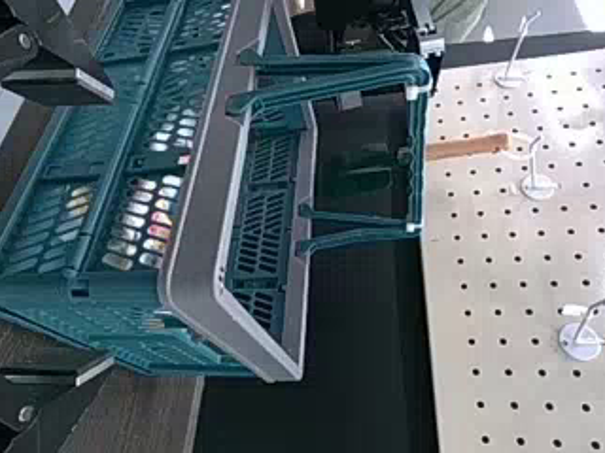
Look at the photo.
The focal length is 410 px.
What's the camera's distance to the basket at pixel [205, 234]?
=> I'd say 7.6 inches.
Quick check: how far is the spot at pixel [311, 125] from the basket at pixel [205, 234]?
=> Best guess: 11.7 inches.
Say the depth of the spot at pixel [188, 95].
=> I'd say 12.1 inches.
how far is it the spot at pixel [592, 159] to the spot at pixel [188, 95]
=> Close to 18.0 inches.
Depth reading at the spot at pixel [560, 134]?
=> The camera is 19.9 inches from the spot at pixel [560, 134].
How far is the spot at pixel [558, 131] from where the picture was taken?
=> Estimated at 20.0 inches.
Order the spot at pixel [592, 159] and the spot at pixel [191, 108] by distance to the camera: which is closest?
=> The spot at pixel [191, 108], by the look of it.
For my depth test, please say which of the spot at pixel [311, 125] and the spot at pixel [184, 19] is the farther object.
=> The spot at pixel [311, 125] is further away.
